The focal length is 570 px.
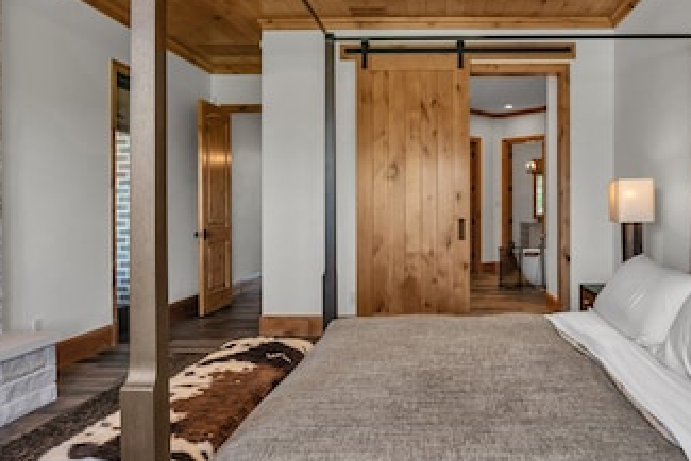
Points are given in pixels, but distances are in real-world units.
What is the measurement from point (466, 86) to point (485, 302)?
2711 mm

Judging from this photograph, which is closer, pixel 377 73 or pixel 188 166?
pixel 377 73

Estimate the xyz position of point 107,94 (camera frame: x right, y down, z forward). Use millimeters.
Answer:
(-1800, -1078, 4844)

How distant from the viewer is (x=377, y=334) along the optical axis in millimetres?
2454

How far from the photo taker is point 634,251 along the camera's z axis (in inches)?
132

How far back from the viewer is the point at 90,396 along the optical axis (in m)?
3.80

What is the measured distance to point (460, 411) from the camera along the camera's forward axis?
155 cm

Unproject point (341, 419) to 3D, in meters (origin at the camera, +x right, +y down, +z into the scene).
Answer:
(0.00, 0.49, 1.54)

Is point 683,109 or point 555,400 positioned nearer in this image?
point 555,400

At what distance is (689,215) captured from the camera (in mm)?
3011

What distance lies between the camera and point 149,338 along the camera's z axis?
135cm

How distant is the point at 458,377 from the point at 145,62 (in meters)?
1.27

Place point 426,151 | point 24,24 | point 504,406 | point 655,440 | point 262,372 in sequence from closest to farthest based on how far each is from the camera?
point 655,440 < point 504,406 < point 262,372 < point 24,24 < point 426,151

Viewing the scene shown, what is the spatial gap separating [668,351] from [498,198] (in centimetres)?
725

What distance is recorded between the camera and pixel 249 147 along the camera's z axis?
27.4 feet

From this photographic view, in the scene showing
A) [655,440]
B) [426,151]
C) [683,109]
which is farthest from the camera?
[426,151]

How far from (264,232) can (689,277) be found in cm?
356

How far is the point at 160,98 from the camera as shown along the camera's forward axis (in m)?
1.35

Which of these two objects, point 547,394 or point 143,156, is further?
point 547,394

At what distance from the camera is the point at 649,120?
3644 millimetres

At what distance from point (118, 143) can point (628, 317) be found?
4.60 m

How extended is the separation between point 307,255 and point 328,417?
3.40 m

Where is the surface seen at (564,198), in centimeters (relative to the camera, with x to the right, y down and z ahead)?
(188, -27, 463)
